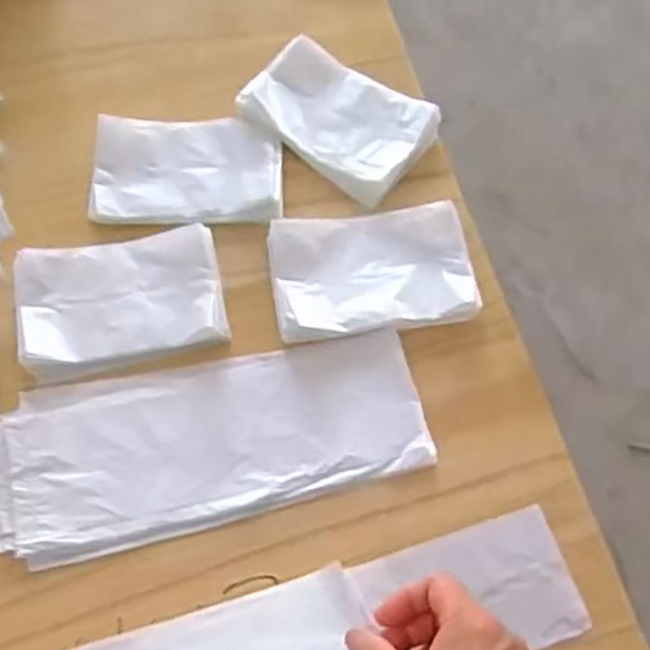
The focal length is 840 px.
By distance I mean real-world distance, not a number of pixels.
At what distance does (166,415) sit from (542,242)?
2.370 ft

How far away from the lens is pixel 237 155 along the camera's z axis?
0.596 m

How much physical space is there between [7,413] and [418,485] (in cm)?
25.4

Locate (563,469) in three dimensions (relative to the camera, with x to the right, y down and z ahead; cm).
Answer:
(14.3, 8.7, 51.3)

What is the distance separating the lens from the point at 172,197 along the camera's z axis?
1.866 ft

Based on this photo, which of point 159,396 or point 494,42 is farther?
point 494,42

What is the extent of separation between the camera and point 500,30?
1.236 metres

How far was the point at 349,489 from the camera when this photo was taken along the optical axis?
20.28 inches

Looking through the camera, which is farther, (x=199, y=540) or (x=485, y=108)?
(x=485, y=108)

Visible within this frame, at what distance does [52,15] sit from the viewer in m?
0.629

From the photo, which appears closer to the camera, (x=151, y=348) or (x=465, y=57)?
(x=151, y=348)

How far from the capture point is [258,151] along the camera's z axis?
59.2cm

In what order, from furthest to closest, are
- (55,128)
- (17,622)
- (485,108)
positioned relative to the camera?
(485,108) > (55,128) > (17,622)

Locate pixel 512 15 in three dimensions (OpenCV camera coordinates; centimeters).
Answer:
(29.2, -48.2, 129.1)

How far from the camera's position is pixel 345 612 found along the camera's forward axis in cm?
47.1

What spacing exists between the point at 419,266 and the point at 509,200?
2.071ft

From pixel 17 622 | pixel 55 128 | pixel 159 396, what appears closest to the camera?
pixel 17 622

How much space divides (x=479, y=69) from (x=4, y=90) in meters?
0.803

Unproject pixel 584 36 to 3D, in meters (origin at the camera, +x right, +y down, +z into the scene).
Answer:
(0.393, -0.437, 1.261)

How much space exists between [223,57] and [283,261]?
18.9cm

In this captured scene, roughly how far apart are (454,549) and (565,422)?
601 millimetres

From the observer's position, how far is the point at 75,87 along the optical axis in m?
0.609

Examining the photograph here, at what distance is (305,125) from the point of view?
0.596 metres
